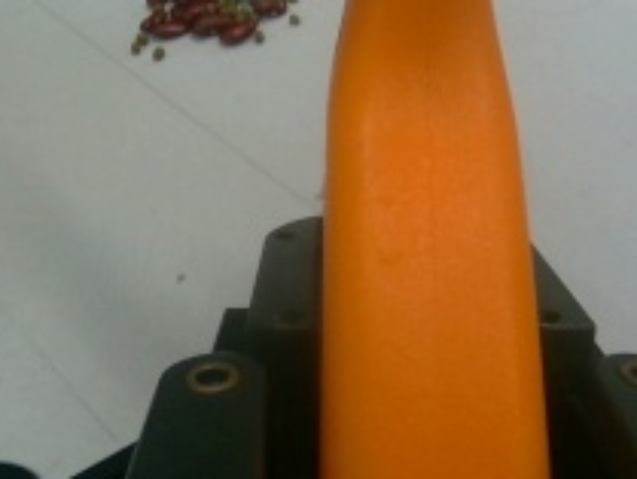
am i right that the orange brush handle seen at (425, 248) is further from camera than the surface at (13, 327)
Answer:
no
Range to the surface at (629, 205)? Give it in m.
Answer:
approx. 0.219 meters
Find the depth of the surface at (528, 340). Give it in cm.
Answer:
approx. 7.4 centimeters
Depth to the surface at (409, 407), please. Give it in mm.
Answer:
approx. 70 millimeters
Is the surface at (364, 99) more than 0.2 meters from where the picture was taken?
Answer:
no
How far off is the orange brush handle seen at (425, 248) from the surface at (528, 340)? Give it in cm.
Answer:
approx. 1.5 centimeters
